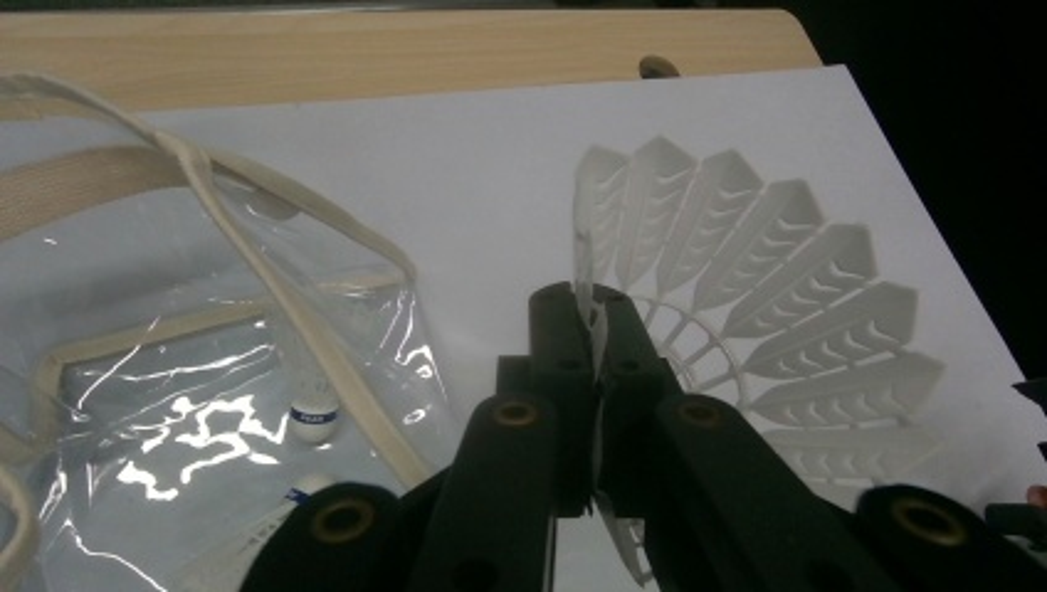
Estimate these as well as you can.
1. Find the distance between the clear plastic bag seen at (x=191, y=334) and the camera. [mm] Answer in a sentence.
In camera coordinates, the clear plastic bag seen at (x=191, y=334) has a depth of 312 millimetres.
